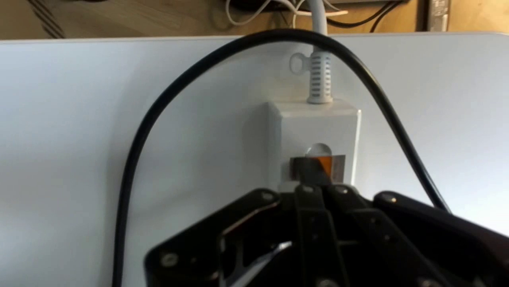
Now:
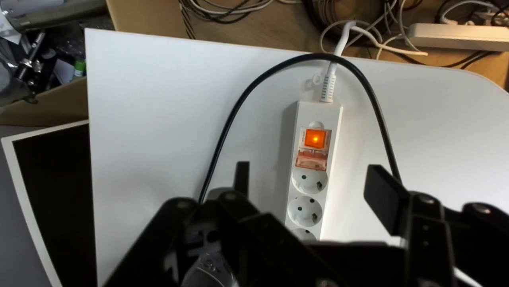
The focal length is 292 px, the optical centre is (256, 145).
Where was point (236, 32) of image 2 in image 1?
[116, 11]
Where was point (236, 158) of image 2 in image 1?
[159, 232]
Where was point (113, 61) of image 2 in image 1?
out of view
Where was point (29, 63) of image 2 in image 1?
out of view
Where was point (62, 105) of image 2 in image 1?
out of view
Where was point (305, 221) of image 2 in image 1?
out of view
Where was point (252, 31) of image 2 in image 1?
[138, 8]
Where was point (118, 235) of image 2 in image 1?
out of view
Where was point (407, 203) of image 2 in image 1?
on the gripper
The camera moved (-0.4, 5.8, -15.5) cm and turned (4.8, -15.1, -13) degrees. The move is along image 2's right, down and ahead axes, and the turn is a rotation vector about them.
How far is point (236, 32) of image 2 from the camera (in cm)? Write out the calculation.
Same point in image 1: (116, 11)
Lens distortion: small
With the camera's turn undone = (116, 11) rotated by (-4.8, 15.1, 13) degrees = (231, 31)
Disparity in x = 231 - 236 = -5 px, too small to triangulate
Depth by eye ~ 104.3 cm
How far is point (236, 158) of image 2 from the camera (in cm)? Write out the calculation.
Same point in image 1: (159, 232)
Lens distortion: small
With the camera's turn undone = (159, 232) rotated by (-4.8, 15.1, 13) degrees = (218, 238)
Disparity in y = 238 - 158 = 80 px
Pixels from centre = 238 - 145 = 93 px
Depth = (focal length * move down - pixels from centre * move ahead) / disparity = (292 * 5.8 - 93 * (-15.5)) / 80 = (1693.6 - (-1441.5)) / 80 = 3135.1 / 80 = 39.2 cm
